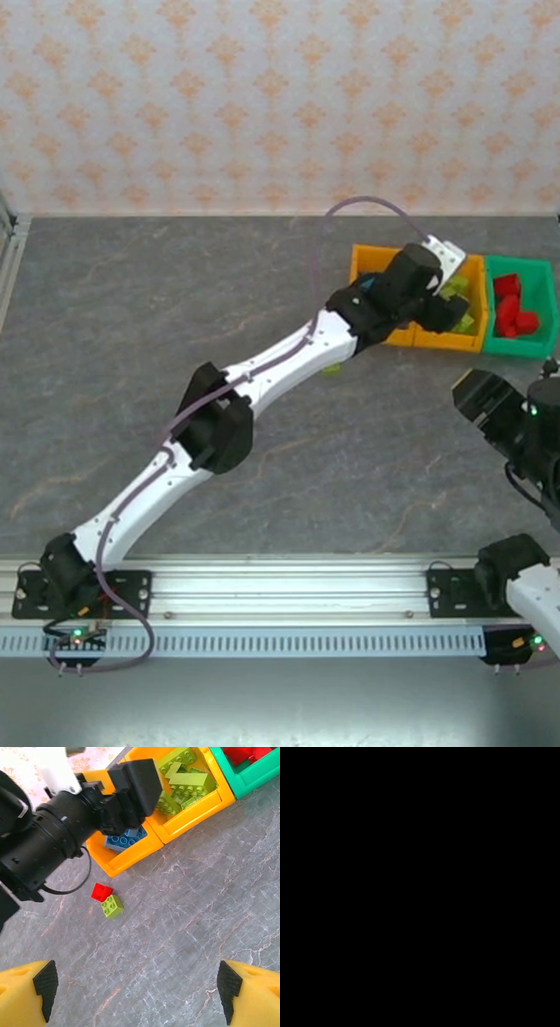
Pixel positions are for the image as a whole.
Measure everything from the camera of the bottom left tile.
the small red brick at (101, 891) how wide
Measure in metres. It's about 0.034 m across.
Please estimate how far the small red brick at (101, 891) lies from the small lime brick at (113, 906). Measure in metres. About 0.048 m apart.
